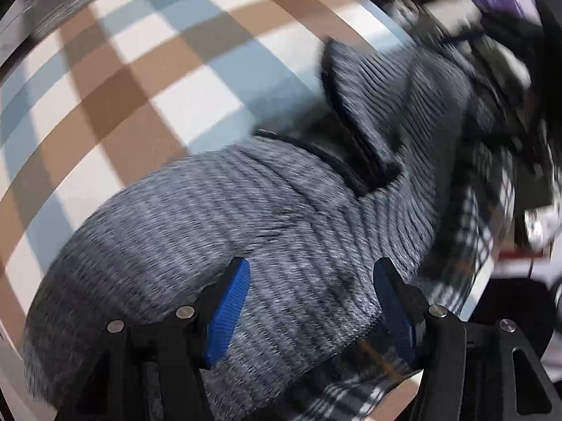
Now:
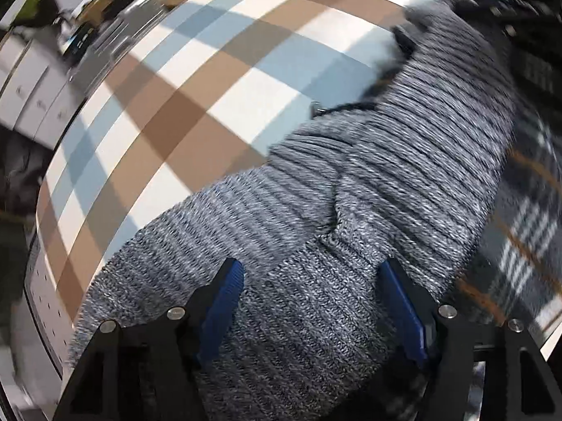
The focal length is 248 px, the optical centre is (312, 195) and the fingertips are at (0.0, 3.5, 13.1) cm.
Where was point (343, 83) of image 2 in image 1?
[286, 107]
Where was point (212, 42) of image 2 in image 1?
[173, 22]
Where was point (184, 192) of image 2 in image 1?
[115, 180]
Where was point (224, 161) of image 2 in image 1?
[159, 157]
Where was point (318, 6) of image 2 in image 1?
[287, 16]
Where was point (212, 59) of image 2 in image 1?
[168, 42]
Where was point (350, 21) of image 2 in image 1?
[312, 42]
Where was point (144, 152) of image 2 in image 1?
[80, 126]
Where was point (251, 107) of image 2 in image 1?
[193, 108]
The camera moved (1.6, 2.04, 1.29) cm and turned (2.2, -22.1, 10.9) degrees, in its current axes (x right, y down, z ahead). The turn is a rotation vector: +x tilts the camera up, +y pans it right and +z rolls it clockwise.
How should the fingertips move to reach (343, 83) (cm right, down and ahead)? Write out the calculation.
Match in image 1: (286, 107)
Lens distortion: too large to triangulate
Estimated depth: about 18.0 cm
Right of the camera: about 2.4 cm
Down from the camera: about -8.8 cm
From the fingertips = (right, down, depth) - fingertips = (2.4, -8.8, 18.0) - (0.0, 3.5, 13.1) = (2.4, -12.3, 4.9) cm
Would the fingertips close on that exact spot? no
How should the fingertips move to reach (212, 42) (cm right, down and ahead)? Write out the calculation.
Match in image 1: (173, 22)
Lens distortion: too large to triangulate
Estimated depth: about 21.2 cm
Right of the camera: about -10.7 cm
Down from the camera: about -16.4 cm
From the fingertips = (right, down, depth) - fingertips = (-10.7, -16.4, 21.2) - (0.0, 3.5, 13.1) = (-10.7, -19.9, 8.1) cm
Would the fingertips close on that exact spot? no
